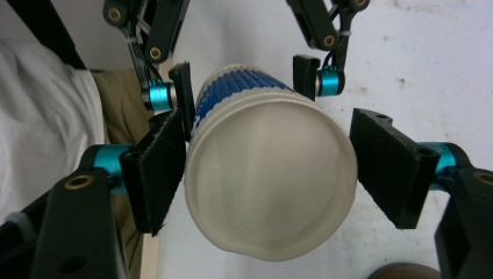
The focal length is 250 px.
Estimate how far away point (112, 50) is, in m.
1.021
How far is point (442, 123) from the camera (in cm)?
27.5
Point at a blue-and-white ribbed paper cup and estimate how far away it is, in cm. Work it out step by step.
Pixel: (271, 169)
Endpoints: (188, 151), (355, 180)
Size in the image = √((355 − 188)² + (180 − 151)²) = 169 px
Real size ≈ 5.7 cm
Depth = focal length × real size ÷ size in the image = 250 × 5.7 ÷ 169 = 8.4 cm
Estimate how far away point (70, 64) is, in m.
0.465
